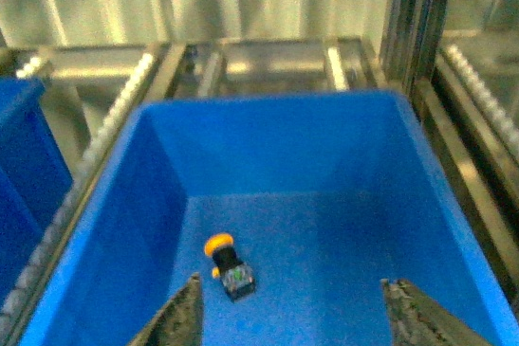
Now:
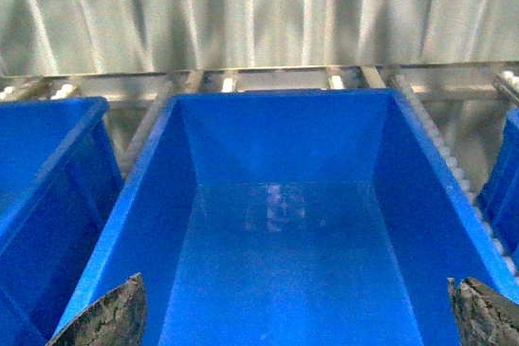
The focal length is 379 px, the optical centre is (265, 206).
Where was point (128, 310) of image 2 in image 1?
on the gripper
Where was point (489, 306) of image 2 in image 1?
on the gripper
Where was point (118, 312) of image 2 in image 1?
on the gripper
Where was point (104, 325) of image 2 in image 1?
on the gripper
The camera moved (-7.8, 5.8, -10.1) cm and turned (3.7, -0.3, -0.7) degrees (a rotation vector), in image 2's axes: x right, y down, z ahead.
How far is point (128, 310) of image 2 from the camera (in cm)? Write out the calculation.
Match in image 1: it moves with the camera, so can't triangulate
Estimated depth ≈ 8.9 cm
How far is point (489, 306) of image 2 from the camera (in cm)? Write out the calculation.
Match in image 1: it moves with the camera, so can't triangulate
Estimated depth ≈ 8.4 cm
